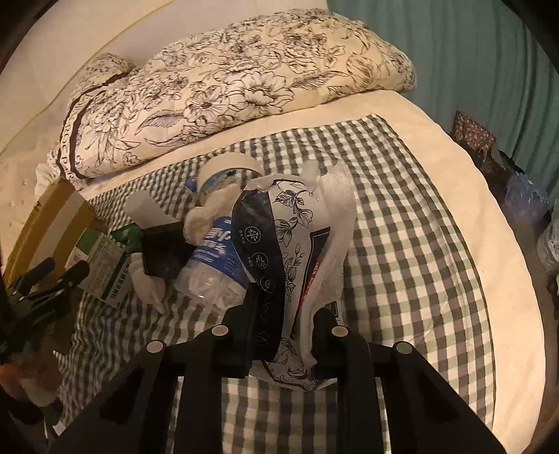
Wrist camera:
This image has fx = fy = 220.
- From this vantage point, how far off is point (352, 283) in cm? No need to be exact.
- 18 centimetres.
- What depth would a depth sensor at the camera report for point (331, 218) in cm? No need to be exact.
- 10 centimetres.
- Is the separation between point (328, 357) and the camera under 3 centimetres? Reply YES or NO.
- NO.
